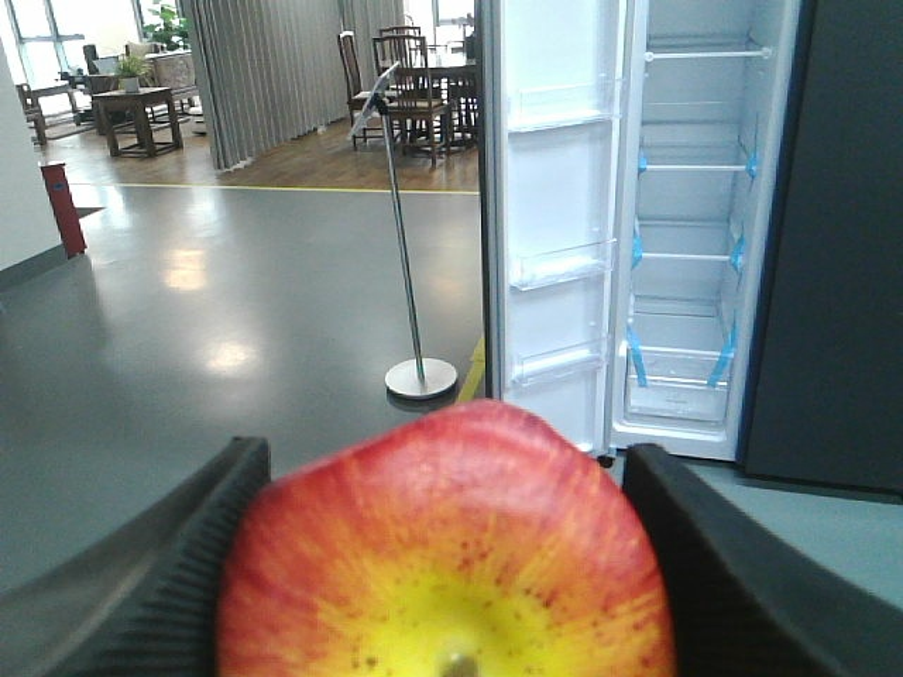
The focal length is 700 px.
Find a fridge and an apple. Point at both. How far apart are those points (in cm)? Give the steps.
Fridge: at (635, 116), depth ≈ 168.7 cm
Apple: at (459, 546), depth ≈ 8.7 cm
Difference across the image ≈ 67.7 cm
Depth difference = 168.7 - 8.7 = 160.0 cm
Straight-line distance = √(difference across the image² + depth difference²) = √(67.7² + 160.0²) = 173.7 cm
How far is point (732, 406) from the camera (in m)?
1.996
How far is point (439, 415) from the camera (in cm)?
10.4
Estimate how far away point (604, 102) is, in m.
1.608
